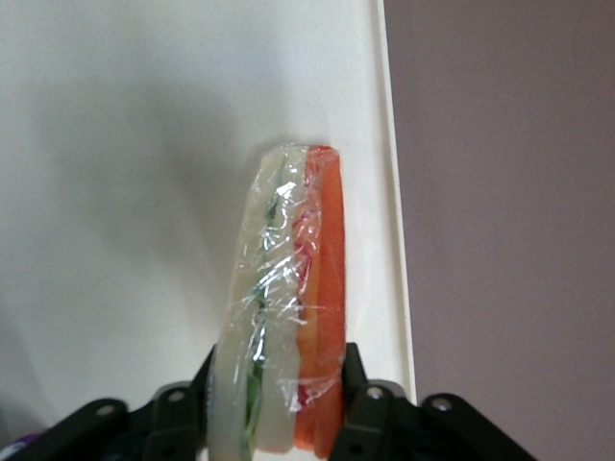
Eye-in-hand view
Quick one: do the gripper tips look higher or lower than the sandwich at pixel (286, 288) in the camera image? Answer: lower
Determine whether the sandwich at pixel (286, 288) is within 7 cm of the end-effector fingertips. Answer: yes
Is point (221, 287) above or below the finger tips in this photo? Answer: above
